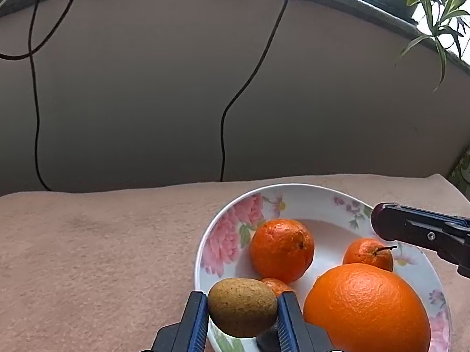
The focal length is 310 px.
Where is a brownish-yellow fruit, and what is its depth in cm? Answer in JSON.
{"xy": [241, 305], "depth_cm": 11.0}
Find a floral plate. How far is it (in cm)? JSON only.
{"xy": [333, 215], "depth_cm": 23.5}
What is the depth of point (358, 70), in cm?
38.7
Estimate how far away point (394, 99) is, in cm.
45.1
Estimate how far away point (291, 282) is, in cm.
18.9
